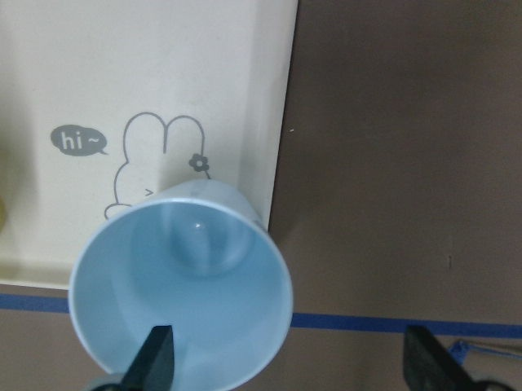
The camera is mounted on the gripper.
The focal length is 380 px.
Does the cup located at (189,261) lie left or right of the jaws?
Left
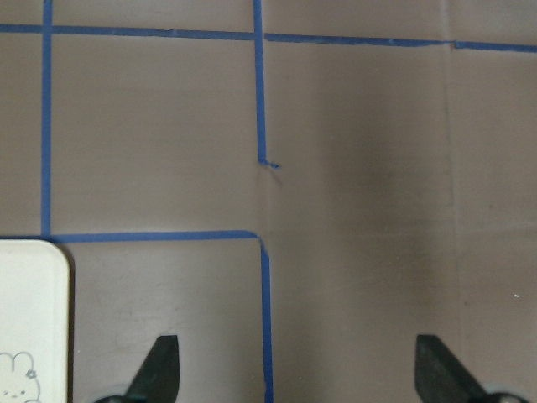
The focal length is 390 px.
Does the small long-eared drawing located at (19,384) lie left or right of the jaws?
Left
